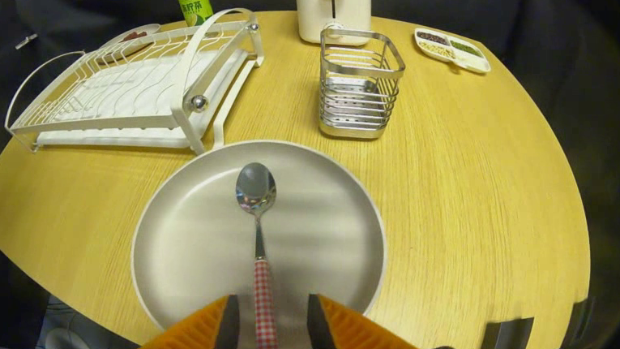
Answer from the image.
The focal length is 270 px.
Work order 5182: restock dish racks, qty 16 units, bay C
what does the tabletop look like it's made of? light wood or wood laminate
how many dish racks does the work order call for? 16 units
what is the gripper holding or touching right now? looks like the spoon's checkered handle is between the fingers, can't tell if it's gripped
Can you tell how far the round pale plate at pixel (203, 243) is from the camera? 19.3 centimeters from the camera.
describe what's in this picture A gripper is over a round wooden table with a spoon on a pale plate, a white dish rack, a metal basket and a small divided dish.
